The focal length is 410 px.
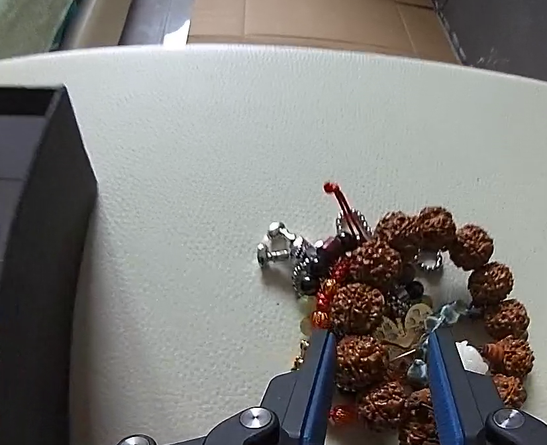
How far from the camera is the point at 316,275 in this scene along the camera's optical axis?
14.8cm

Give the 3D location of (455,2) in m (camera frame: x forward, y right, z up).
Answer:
(0.929, 0.465, 0.619)

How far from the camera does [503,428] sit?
6.4cm

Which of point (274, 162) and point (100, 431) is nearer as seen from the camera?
point (100, 431)

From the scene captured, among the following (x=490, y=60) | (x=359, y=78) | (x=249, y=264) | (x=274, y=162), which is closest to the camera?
(x=249, y=264)

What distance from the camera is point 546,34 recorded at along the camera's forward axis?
62.3 cm

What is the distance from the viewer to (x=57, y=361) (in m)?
0.120

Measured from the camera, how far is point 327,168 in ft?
0.602

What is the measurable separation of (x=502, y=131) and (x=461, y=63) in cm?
86.8

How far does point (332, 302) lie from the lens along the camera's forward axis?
0.137 m

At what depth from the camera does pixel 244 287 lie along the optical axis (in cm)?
15.5

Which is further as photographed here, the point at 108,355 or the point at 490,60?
the point at 490,60

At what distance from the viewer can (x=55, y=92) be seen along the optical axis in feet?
0.363

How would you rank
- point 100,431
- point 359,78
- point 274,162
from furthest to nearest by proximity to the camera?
point 359,78, point 274,162, point 100,431

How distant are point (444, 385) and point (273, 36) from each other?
0.906 metres

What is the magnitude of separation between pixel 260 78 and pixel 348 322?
0.132 metres

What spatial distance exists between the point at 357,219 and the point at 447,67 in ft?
0.458

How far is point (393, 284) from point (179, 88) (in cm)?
13.7

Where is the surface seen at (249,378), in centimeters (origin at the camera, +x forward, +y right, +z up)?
(14.0, -1.1, -5.5)

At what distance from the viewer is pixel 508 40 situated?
0.742m

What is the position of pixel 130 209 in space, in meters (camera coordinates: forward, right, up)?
(0.162, -0.060, 0.006)

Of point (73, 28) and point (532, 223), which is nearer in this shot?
point (532, 223)

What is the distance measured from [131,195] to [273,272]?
0.068 meters
